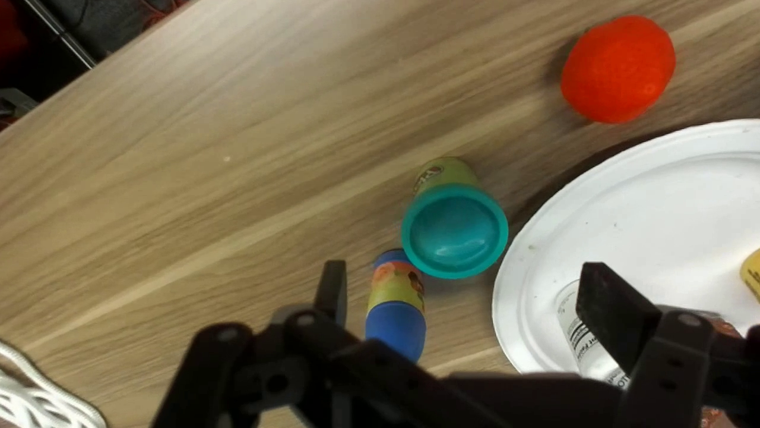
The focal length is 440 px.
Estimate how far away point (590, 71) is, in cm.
18.6
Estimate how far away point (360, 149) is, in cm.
24.7
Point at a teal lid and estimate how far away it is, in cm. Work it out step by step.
Pixel: (455, 230)
Edges: (401, 231), (507, 231)
Size in the image = 507 - 401 = 106 px
Actual size: about 5.0 cm
Distance from the camera = focal length * actual size / size in the image = 440 * 5.0 / 106 = 20.8 cm
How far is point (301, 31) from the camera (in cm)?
21.9
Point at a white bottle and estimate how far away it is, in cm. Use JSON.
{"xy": [597, 366], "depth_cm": 23.5}
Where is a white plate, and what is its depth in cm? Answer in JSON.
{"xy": [655, 214], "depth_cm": 25.5}
